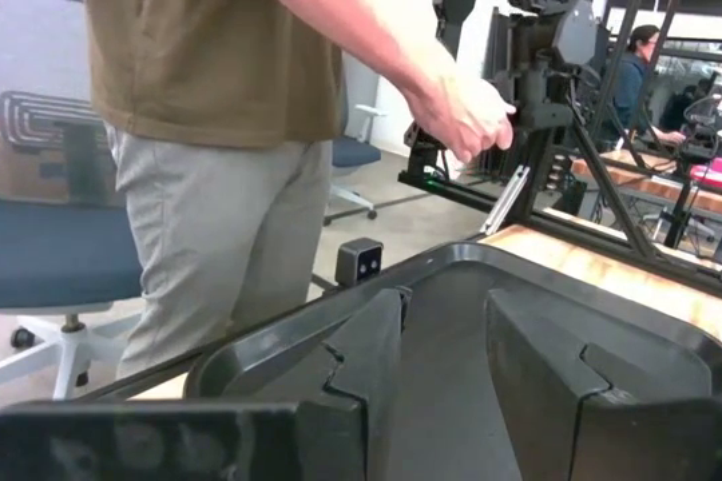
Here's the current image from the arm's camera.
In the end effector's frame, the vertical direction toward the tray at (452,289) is down.
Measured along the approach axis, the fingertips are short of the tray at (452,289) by 36.2 cm.
